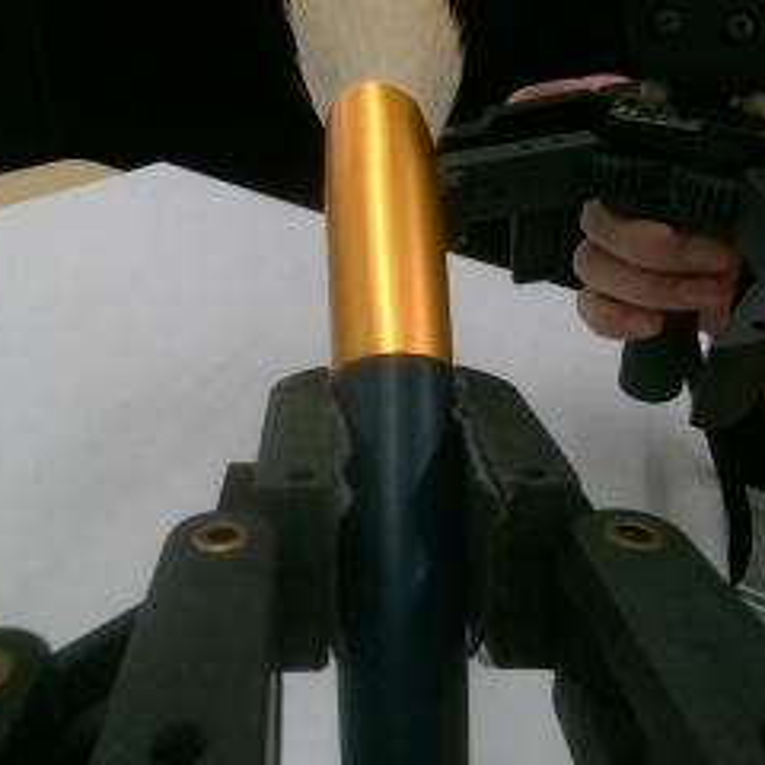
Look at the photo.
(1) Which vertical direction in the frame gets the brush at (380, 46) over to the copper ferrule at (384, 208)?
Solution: Down.
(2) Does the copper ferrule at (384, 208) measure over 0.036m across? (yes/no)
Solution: No.
